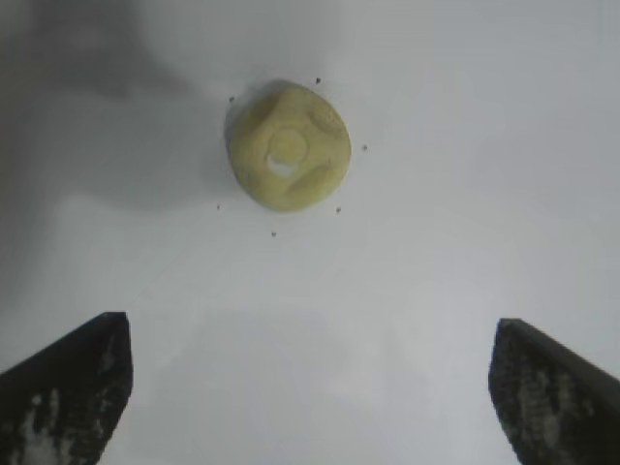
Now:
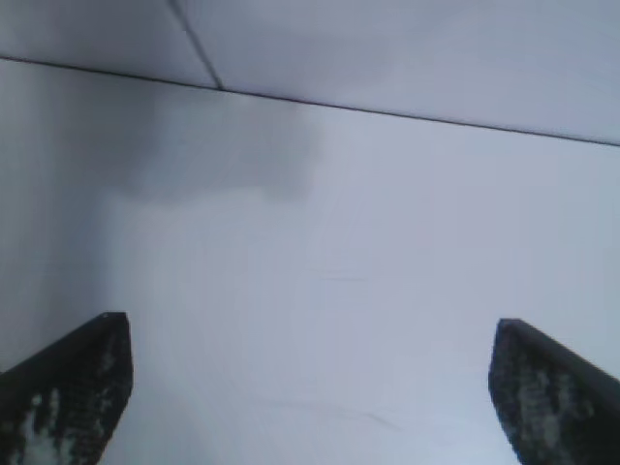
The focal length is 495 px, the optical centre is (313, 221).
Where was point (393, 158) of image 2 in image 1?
out of view
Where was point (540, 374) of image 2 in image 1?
on the gripper
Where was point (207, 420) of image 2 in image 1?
out of view
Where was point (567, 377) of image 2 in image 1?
on the gripper
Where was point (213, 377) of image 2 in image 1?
out of view
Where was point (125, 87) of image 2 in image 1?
out of view
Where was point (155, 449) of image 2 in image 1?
out of view
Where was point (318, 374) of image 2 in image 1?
out of view
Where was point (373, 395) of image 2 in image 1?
out of view
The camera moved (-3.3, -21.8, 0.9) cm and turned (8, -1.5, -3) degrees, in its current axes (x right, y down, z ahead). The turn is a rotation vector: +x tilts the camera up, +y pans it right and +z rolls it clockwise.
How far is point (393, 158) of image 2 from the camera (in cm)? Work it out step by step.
Match in image 1: out of view, so can't triangulate
Depth ~ 29.7 cm
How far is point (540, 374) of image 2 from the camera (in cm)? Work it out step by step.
Match in image 1: it moves with the camera, so can't triangulate
Depth ~ 10.0 cm
